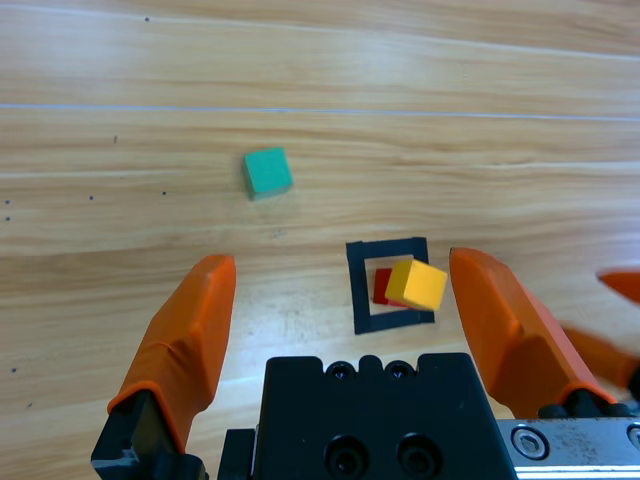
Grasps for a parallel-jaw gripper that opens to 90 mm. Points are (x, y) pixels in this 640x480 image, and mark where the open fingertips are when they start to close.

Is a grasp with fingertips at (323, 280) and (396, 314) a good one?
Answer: No

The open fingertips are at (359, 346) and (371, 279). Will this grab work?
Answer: No

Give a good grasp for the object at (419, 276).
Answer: [[399, 320], [417, 252]]

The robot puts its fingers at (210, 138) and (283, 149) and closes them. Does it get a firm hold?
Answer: No

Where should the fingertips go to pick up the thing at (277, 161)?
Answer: [[235, 185], [292, 170]]

